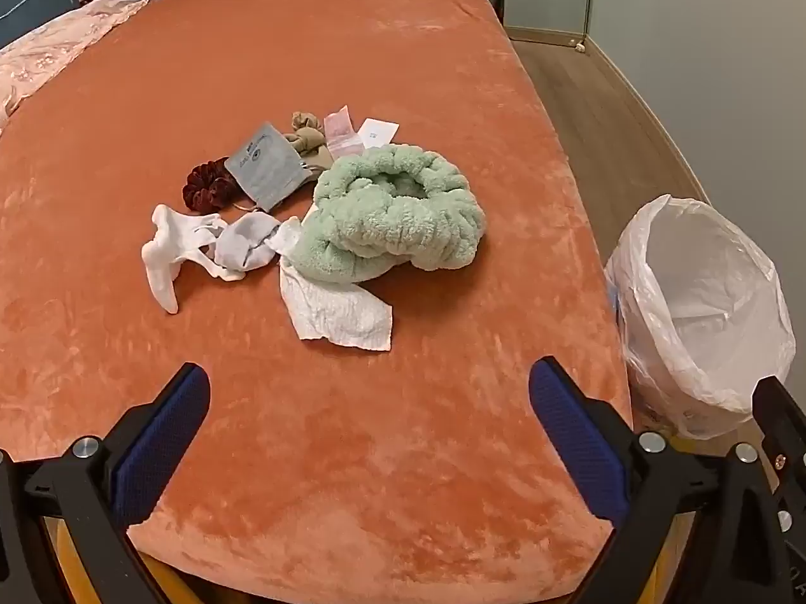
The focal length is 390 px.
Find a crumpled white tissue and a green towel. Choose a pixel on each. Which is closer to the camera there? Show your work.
Crumpled white tissue: at (336, 310), depth ≈ 31.8 cm
Green towel: at (395, 216), depth ≈ 27.8 cm
Comparison: 27.8 < 31.8
Answer: green towel
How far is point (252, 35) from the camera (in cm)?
80.1
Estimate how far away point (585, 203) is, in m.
1.041
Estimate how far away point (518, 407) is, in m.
0.272
